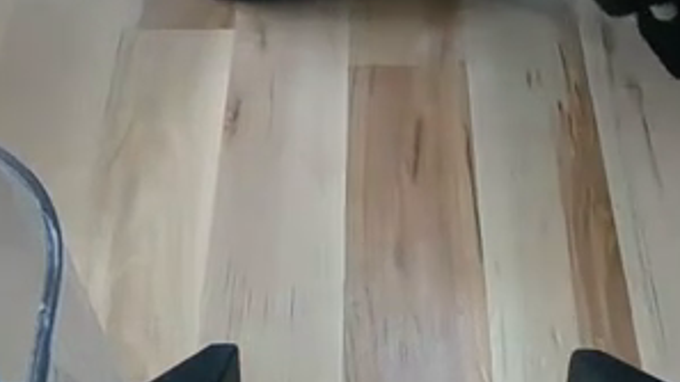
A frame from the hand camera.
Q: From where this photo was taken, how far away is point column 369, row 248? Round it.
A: 24 cm
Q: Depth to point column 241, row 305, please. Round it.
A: 23 cm
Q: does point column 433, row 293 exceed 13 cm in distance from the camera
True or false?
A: true
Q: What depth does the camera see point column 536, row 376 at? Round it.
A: 21 cm
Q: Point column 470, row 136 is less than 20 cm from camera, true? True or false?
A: false
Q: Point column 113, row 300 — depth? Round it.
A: 23 cm
